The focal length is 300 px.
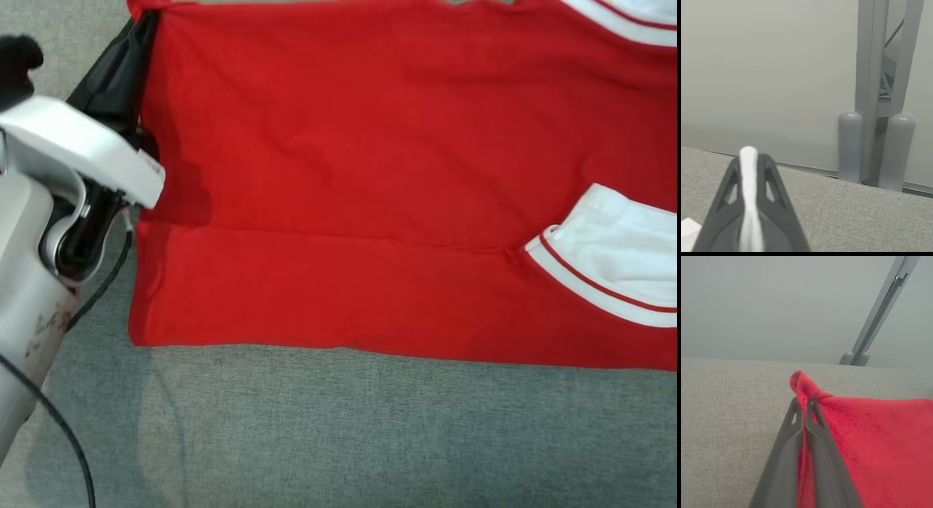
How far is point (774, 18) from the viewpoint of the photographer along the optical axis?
14.71 inches

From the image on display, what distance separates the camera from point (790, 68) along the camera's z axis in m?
0.421

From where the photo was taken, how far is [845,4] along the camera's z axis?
35.3 centimetres

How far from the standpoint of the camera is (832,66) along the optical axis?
409 millimetres

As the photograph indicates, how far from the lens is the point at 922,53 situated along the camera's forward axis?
372mm

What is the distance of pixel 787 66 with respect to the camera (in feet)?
1.373
